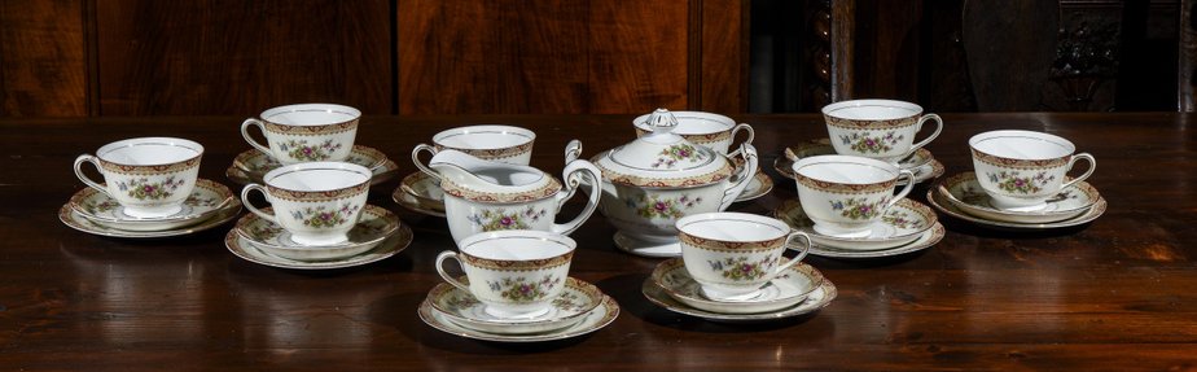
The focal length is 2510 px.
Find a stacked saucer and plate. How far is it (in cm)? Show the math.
Location: (737, 270)
Opposite edges: (657, 267), (833, 285)
Size in pixels = sqrt((833 - 657)^2 + (285 - 267)^2) = 177 px
Actual size ≈ 16.4 cm
Distance from the camera = focal length * actual size / size in pixels = 2510 * 16.4 / 177 = 232.6 cm
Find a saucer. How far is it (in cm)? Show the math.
Location: (561, 333)
Opposite edges: (429, 325), (618, 315)
Size in pixels = sqrt((618 - 429)^2 + (325 - 315)^2) = 189 px
Actual size ≈ 17.1 cm
Distance from the camera = focal length * actual size / size in pixels = 2510 * 17.1 / 189 = 227.1 cm
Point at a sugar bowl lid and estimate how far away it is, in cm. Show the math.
Location: (662, 158)
Opposite edges: (599, 157), (729, 162)
Size in pixels = sqrt((729 - 599)^2 + (162 - 157)^2) = 130 px
Actual size ≈ 13.3 cm
Distance from the camera = focal length * actual size / size in pixels = 2510 * 13.3 / 130 = 256.8 cm
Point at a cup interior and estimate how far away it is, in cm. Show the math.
Location: (318, 176)
Opposite edges: (264, 179), (369, 175)
Size in pixels = sqrt((369 - 264)^2 + (179 - 175)^2) = 105 px
Actual size ≈ 10.8 cm
Distance from the camera = focal length * actual size / size in pixels = 2510 * 10.8 / 105 = 258.2 cm
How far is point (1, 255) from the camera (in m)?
2.525
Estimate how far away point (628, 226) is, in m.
2.539
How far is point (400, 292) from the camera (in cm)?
240.2
